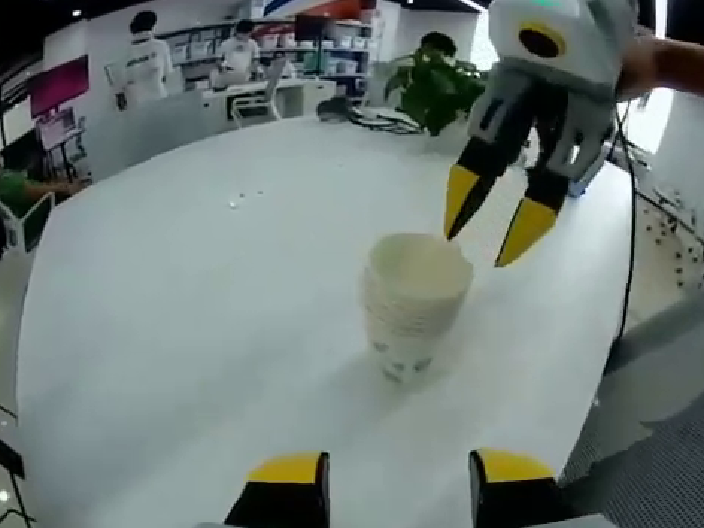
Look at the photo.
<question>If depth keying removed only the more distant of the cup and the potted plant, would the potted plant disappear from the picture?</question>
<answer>yes</answer>
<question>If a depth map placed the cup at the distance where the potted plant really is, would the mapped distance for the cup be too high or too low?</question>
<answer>too high</answer>
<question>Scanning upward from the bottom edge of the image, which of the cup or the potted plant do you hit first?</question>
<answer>the cup</answer>
